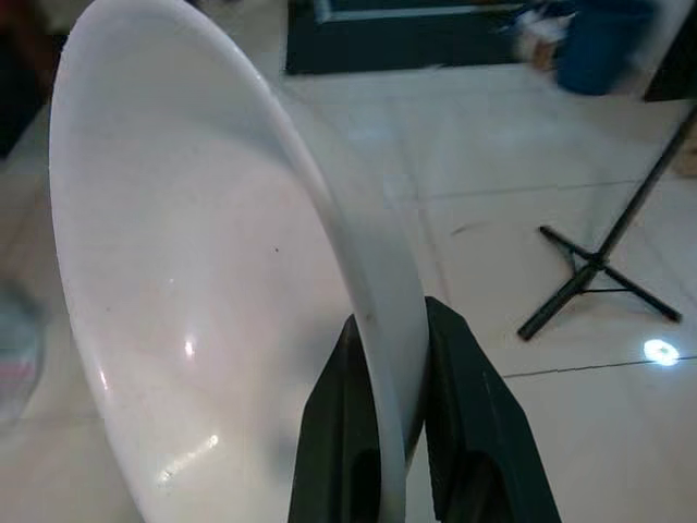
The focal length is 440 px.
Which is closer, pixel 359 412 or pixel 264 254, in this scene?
pixel 359 412

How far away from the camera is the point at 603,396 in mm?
848

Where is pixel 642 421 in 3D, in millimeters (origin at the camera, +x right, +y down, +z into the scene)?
(551, 312, 826)

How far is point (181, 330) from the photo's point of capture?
0.166 m

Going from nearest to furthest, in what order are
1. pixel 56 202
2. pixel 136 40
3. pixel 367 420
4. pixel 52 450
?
1. pixel 367 420
2. pixel 136 40
3. pixel 56 202
4. pixel 52 450

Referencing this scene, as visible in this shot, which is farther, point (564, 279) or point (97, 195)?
point (564, 279)

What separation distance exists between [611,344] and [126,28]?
1.037m

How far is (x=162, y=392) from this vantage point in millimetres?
164

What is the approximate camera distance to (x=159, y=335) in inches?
6.53

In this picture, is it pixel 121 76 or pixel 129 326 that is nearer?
pixel 121 76

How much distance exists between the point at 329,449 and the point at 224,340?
0.110 meters

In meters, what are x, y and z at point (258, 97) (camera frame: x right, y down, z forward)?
(-0.012, -0.021, 0.059)

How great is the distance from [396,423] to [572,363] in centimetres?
95.7

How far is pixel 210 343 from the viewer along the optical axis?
0.545 feet

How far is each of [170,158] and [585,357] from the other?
0.957 metres

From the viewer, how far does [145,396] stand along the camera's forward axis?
0.532 ft

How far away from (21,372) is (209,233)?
1024 mm

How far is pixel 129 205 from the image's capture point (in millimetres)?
148

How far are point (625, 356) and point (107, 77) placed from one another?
103.1 cm

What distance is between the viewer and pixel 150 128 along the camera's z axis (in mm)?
129

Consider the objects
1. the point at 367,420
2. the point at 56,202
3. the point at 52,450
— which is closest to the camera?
the point at 367,420

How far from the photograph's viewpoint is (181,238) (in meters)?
0.157

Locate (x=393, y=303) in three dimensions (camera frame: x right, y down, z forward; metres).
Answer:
(0.007, 0.007, 0.068)
